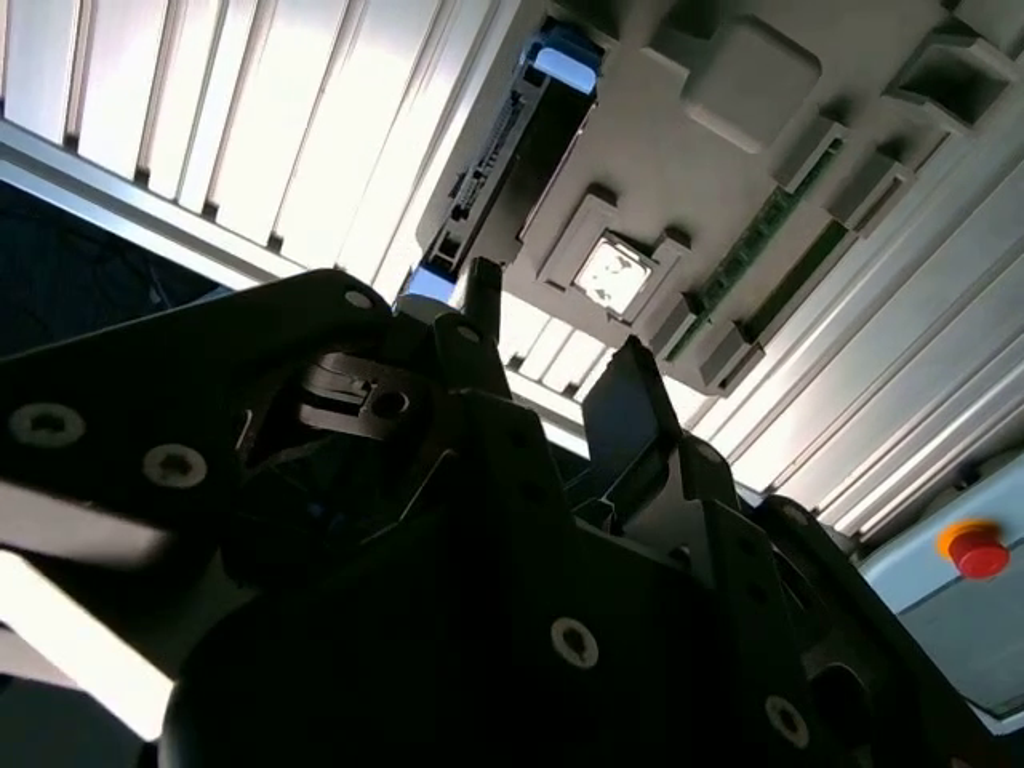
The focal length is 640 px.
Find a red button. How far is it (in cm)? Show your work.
Location: (980, 556)
Edge pixels: (957, 568), (998, 540)
Size in the image = √((998 - 957)² + (568 - 540)²) = 50 px
Actual size ≈ 2.9 cm
Depth = focal length × actual size / size in the image = 640 × 2.9 / 50 = 37.1 cm
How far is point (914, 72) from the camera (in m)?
0.282
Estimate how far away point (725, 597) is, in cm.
8.2
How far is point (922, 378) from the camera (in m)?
0.382
